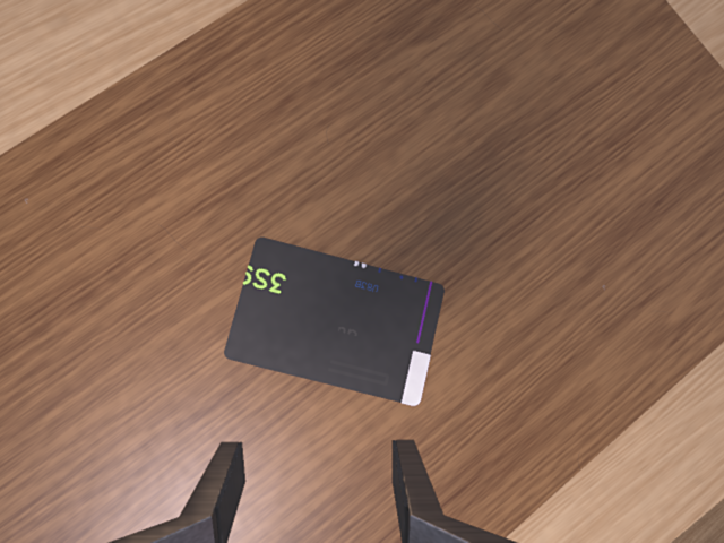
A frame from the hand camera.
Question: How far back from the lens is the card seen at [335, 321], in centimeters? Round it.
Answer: 19 cm

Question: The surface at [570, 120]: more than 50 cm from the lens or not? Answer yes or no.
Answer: no

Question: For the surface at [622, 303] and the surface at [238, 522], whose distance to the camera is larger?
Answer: the surface at [622, 303]

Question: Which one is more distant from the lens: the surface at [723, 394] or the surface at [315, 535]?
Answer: the surface at [723, 394]

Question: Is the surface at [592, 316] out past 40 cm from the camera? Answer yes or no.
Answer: no

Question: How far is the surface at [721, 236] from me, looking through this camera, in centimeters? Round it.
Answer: 22 cm

